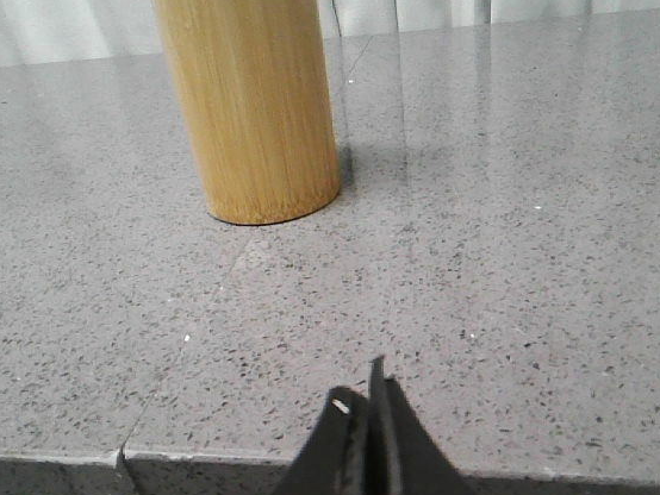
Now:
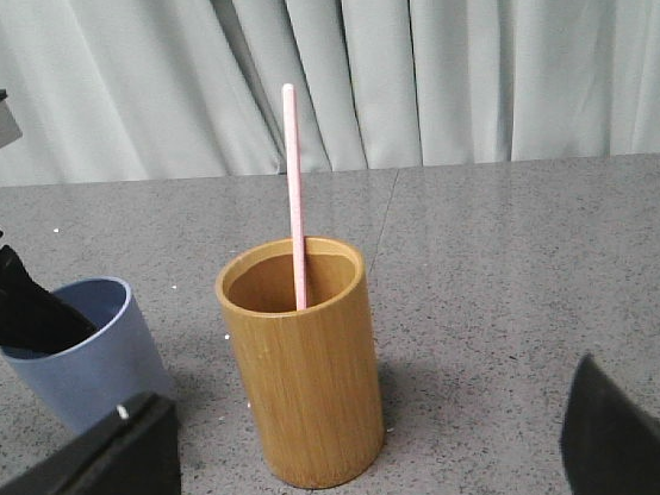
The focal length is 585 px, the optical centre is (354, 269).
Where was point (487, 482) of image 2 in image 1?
[448, 209]
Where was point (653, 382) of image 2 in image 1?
[632, 137]
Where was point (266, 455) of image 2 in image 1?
[207, 195]
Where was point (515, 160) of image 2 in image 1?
[494, 22]
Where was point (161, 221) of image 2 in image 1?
[119, 79]
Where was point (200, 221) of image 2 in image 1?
[160, 76]
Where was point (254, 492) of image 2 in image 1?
[193, 231]
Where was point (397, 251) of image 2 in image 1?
[366, 81]
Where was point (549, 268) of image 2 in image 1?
[525, 80]
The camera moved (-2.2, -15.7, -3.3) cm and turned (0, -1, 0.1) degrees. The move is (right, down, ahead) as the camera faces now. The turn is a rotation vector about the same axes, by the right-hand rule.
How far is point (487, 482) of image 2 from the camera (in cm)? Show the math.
Same point in image 1: (448, 209)
Lens distortion: small
With the camera's turn undone = (448, 209) rotated by (0, 1, -0.1) degrees = (458, 209)
Shift in y = 209 - 482 = -273 px
Pixels from centre = 209 - 269 = -60 px
Depth = (focal length * move down - pixels from centre * move ahead) / shift = (585 * (-15.7) - (-60) * (-3.3)) / (-273) = (-9184.5 - 198) / (-273) = -9382.5 / (-273) = 34.4 cm
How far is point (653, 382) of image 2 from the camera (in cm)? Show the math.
Same point in image 1: (632, 137)
Lens distortion: small
With the camera's turn undone = (632, 137) rotated by (0, 1, -0.1) degrees = (644, 135)
Shift in y = 135 - 382 = -247 px
Pixels from centre = 135 - 269 = -134 px
Depth = (focal length * move down - pixels from centre * move ahead) / shift = (585 * (-15.7) - (-134) * (-3.3)) / (-247) = (-9184.5 - 442.2) / (-247) = -9626.7 / (-247) = 39.0 cm
